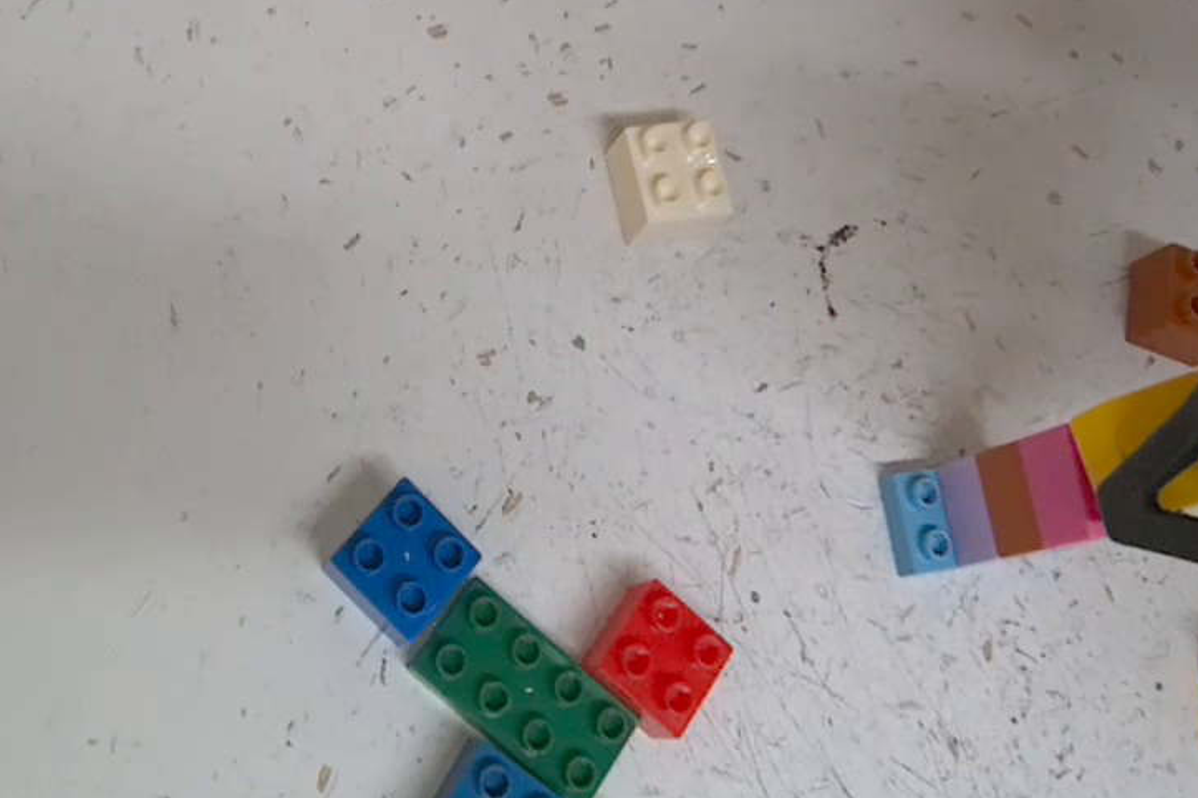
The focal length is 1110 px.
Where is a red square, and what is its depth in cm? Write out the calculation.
Position in the image: (658, 656)
Opposite edges: (611, 623), (706, 697)
Size in the image = √((706 - 611)² + (697 - 623)²) = 120 px
Real size ≈ 3.4 cm
Depth = focal length · real size / size in the image = 1110 · 3.4 / 120 = 31.4 cm
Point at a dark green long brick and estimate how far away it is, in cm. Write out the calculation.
Position in the image: (502, 676)
Opposite edges: (439, 622), (610, 765)
Size in the image = √((610 - 439)² + (765 - 622)²) = 223 px
Real size ≈ 6.2 cm
Depth = focal length · real size / size in the image = 1110 · 6.2 / 223 = 30.9 cm
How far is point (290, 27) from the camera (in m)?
0.36
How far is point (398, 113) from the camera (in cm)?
35.8
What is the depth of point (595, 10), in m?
0.39
